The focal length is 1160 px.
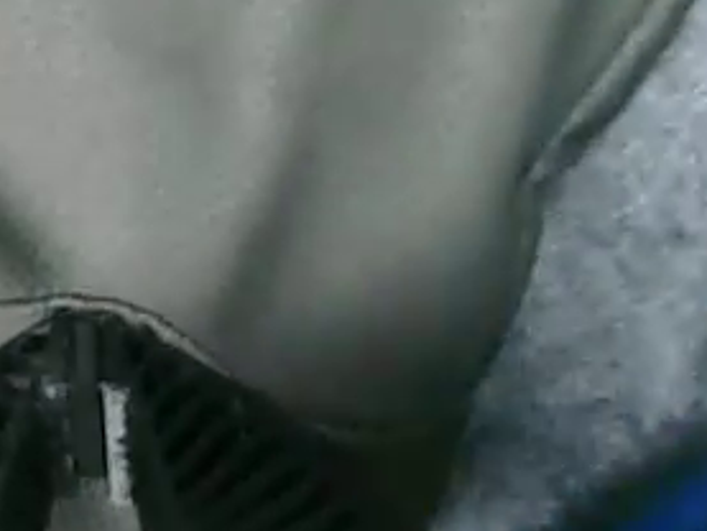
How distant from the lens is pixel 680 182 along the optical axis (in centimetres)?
12.0

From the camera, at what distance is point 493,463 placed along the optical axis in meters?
0.13

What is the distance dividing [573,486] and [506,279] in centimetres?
2.7

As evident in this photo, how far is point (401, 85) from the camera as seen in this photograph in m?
0.11

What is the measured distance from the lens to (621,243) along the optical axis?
0.12 metres

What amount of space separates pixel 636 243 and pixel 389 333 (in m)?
0.03

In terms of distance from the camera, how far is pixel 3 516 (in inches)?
3.96

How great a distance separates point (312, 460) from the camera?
0.11m

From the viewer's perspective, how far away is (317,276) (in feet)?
0.40

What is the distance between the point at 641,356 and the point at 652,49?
1.32 inches

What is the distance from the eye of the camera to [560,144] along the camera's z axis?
0.382ft

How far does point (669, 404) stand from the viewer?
0.13 m

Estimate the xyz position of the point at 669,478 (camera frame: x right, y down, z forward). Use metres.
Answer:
(0.034, 0.023, 0.136)

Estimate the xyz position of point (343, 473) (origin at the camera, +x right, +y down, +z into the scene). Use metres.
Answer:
(-0.001, 0.019, 0.108)

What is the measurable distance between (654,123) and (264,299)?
0.138ft

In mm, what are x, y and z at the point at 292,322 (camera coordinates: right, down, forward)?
(-6, 6, 123)
